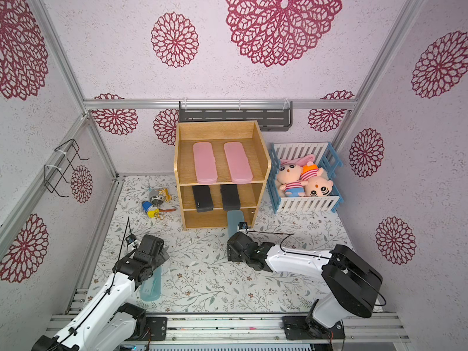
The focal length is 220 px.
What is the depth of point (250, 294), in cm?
82.9
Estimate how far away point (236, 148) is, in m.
0.86
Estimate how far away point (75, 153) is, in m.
0.87
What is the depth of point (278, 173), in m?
1.04
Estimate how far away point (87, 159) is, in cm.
90.6
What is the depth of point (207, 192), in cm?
91.5
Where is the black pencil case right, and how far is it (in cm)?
(231, 190), 92.5 cm
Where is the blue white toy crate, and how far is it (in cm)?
(327, 158), 115.4 cm
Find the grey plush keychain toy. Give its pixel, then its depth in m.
(156, 199), 1.057 m
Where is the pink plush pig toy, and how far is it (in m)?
(289, 173), 1.031 m
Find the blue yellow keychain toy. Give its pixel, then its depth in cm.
(152, 211), 103.2 cm
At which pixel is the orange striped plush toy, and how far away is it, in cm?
(316, 183), 101.5 cm
